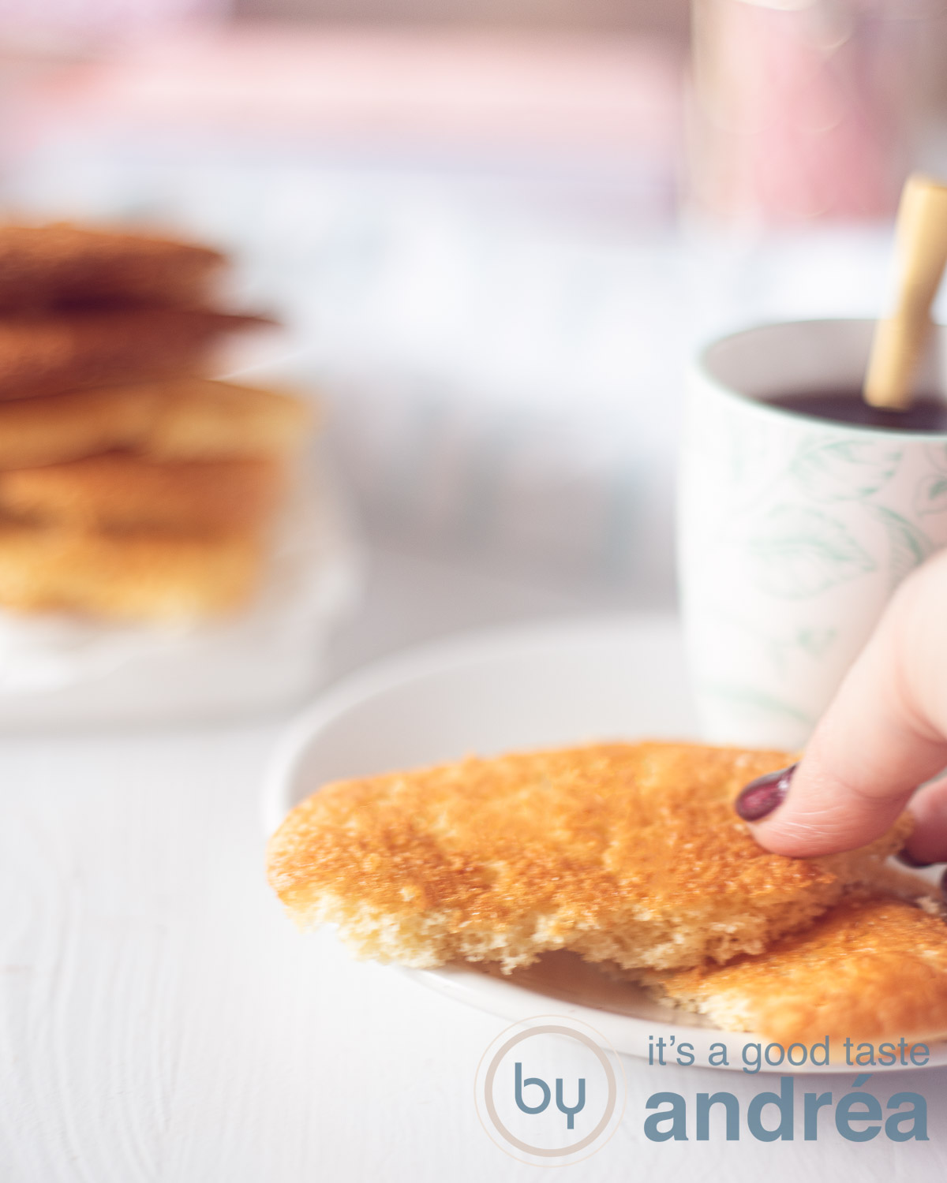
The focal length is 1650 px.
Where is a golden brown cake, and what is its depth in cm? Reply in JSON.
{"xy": [556, 860], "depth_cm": 26.4}
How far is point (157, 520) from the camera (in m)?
0.395
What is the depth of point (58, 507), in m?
0.378
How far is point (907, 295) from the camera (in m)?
0.301
